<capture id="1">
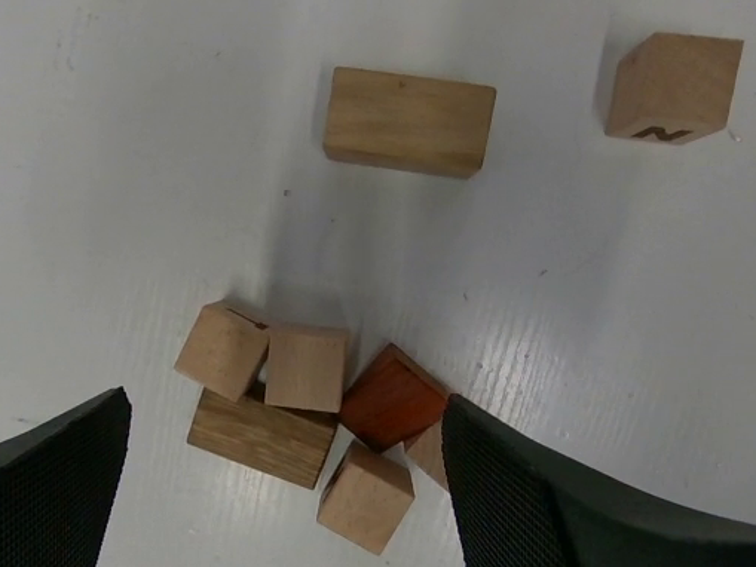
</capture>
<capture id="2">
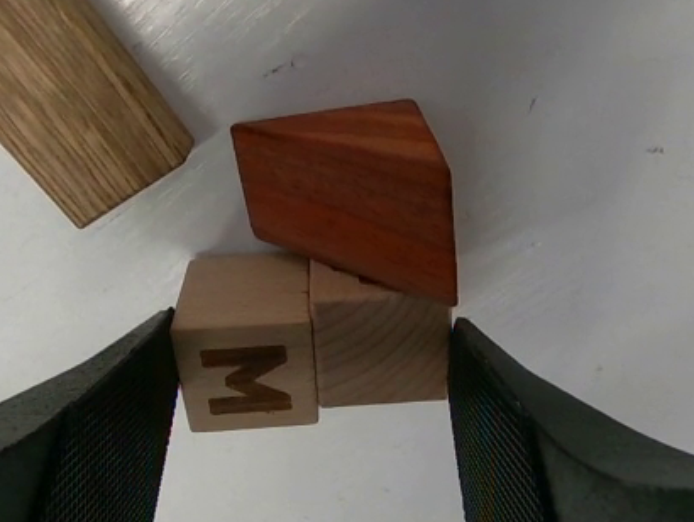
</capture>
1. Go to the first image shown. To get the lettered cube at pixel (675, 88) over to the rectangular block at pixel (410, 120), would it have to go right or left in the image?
left
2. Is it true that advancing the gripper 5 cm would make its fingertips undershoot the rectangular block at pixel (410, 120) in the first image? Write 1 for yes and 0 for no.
1
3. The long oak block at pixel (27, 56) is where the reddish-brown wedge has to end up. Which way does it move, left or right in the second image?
left
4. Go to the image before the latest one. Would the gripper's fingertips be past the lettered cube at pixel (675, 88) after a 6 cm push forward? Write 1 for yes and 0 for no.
0
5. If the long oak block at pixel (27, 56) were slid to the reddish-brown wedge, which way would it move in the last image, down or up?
down
